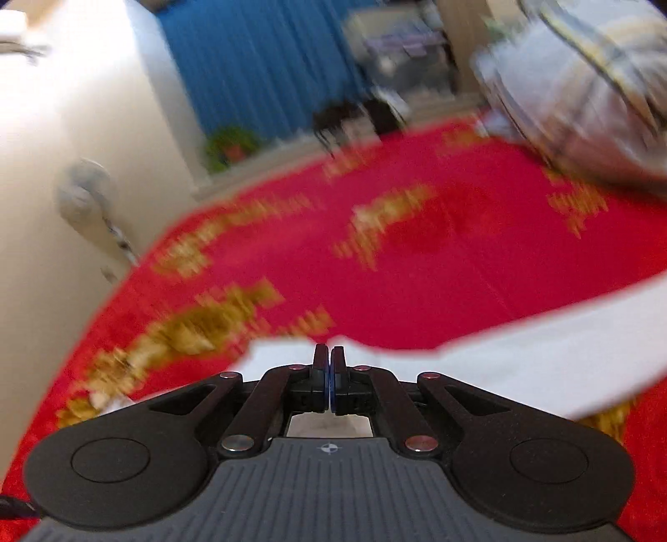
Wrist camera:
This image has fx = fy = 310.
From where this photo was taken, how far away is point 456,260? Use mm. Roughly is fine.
About 435 mm.
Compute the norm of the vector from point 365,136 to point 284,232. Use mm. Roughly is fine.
About 1295 mm.
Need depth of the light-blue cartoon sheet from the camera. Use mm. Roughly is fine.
The camera can't see the light-blue cartoon sheet from here.
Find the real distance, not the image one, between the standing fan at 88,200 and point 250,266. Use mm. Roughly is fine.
About 1562 mm.
